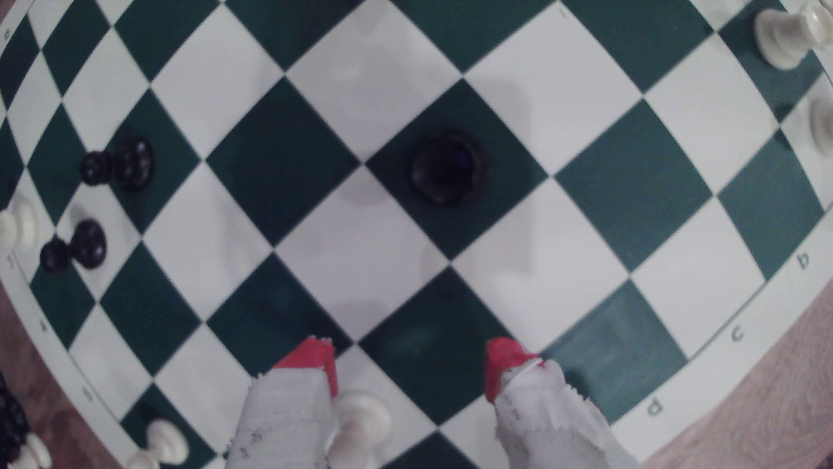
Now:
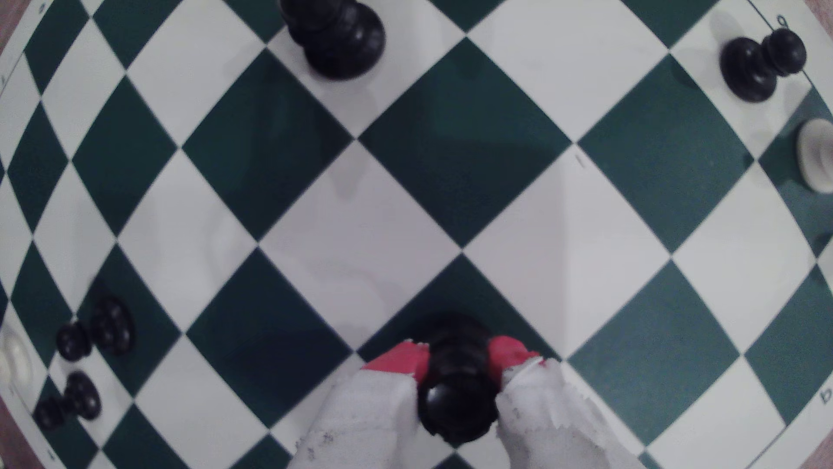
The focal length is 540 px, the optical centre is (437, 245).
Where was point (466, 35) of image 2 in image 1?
out of view
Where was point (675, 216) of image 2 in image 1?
[645, 64]
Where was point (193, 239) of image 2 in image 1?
[224, 74]
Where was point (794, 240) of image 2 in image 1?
[756, 103]
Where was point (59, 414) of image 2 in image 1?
[63, 257]
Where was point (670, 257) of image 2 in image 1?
[643, 96]
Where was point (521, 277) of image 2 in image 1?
[513, 100]
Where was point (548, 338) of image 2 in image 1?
[536, 156]
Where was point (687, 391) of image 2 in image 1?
[665, 222]
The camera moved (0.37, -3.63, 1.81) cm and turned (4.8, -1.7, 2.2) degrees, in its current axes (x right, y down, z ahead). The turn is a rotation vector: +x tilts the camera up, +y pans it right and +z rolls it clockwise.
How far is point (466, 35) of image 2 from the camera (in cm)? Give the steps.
In image 1: out of view, so can't triangulate
Depth by eye: about 12.2 cm
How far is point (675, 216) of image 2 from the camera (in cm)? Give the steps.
In image 1: (645, 64)
Lens distortion: too large to triangulate
Depth by eye: about 12.1 cm
